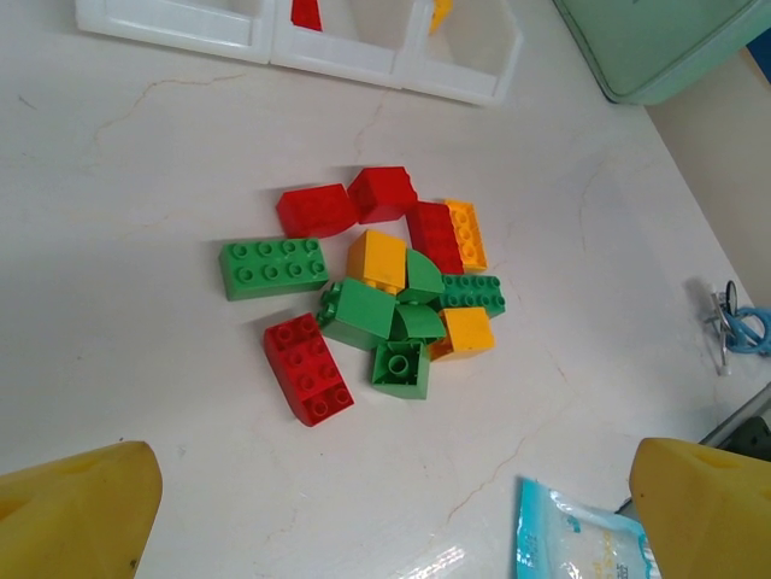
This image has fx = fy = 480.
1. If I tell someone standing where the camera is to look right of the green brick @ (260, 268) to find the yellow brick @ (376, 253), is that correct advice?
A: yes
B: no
A
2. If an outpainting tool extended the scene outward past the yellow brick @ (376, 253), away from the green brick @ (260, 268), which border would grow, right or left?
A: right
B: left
A
